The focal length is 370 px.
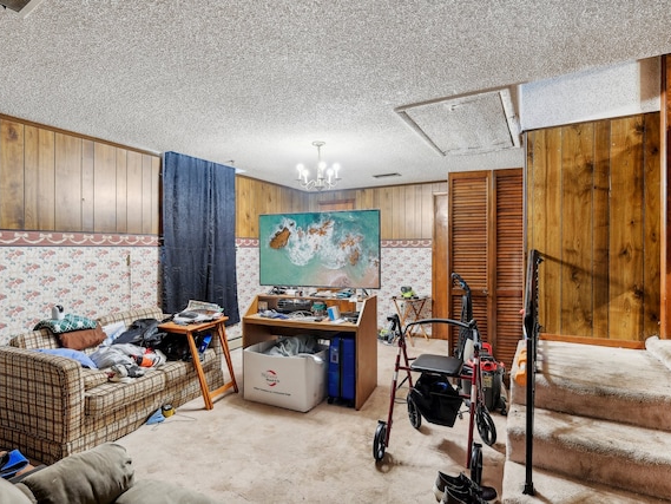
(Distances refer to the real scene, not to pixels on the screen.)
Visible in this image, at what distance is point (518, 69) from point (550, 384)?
5.80 feet

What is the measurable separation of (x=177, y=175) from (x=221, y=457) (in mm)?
2849

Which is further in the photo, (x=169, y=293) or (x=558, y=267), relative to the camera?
(x=169, y=293)

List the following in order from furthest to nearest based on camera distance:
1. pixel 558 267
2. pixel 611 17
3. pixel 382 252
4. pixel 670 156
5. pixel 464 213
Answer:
1. pixel 382 252
2. pixel 464 213
3. pixel 558 267
4. pixel 670 156
5. pixel 611 17

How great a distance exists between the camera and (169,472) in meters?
2.16

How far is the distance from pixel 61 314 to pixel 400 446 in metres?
2.77

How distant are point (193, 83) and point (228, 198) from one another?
96.8 inches

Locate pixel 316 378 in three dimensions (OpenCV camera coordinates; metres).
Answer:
(-0.16, 1.04, 3.08)

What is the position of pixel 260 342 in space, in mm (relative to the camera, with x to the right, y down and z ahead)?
(-710, 850, 3466)

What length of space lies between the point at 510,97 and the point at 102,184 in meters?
3.50

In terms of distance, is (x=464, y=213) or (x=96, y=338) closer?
(x=96, y=338)

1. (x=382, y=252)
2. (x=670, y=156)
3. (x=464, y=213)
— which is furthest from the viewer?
(x=382, y=252)

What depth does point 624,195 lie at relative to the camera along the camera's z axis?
8.70 ft

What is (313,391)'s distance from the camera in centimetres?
303

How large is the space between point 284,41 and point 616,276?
2673mm

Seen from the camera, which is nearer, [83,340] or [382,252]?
[83,340]

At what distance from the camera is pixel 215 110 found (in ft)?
8.92

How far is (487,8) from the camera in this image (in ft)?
5.19

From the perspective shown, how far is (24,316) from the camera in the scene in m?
2.86

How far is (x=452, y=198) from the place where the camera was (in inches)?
147

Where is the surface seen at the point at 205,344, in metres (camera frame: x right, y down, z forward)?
(-1.18, 0.83, 3.34)

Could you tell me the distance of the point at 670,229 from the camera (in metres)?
2.42

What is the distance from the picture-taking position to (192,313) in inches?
130
